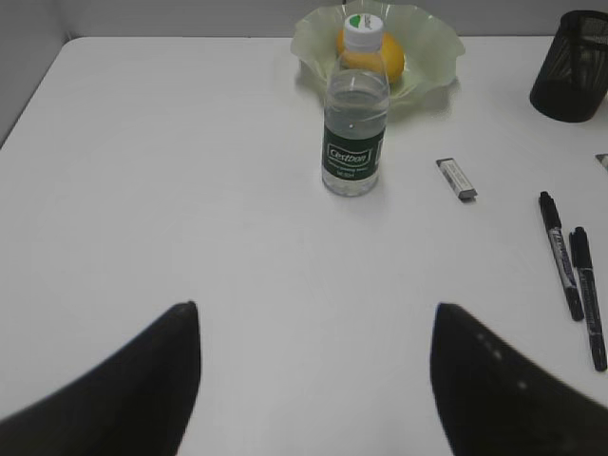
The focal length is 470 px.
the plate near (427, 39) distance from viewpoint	61 cm
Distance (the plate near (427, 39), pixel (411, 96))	11 cm
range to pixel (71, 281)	41 cm
